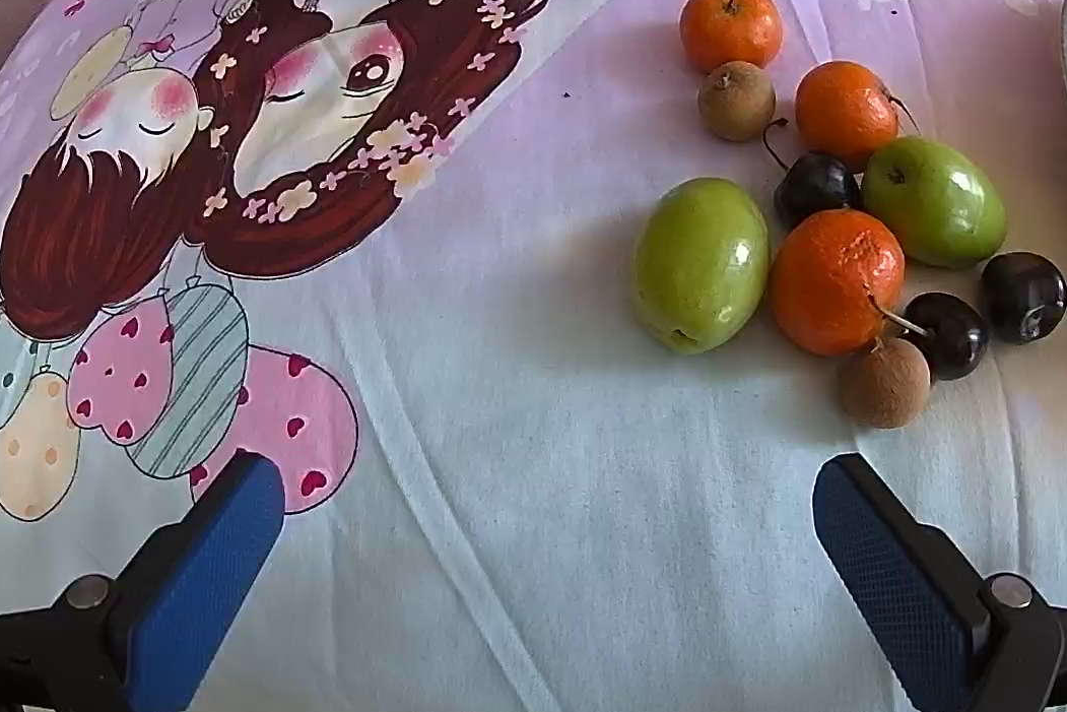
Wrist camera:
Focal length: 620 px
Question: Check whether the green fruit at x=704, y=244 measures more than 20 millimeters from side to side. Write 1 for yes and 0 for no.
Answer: 1

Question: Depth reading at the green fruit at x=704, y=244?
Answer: Around 156 millimeters.

